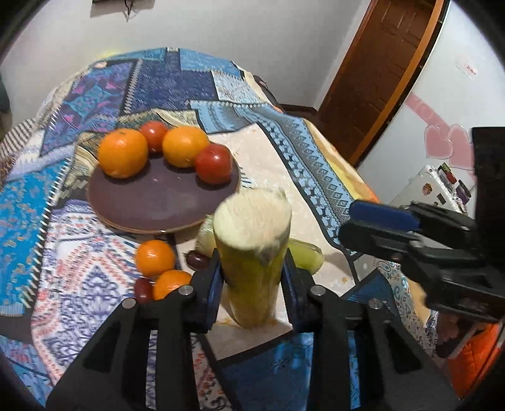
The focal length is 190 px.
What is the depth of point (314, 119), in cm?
202.1
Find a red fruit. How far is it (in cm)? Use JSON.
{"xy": [213, 162], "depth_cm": 20.4}
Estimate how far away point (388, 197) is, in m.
1.028
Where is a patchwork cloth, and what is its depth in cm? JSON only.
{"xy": [120, 92], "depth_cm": 30.1}
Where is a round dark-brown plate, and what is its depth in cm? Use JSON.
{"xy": [165, 199], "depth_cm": 20.4}
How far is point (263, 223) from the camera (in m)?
0.077
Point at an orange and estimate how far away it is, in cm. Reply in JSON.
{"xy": [123, 153], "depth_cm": 17.9}
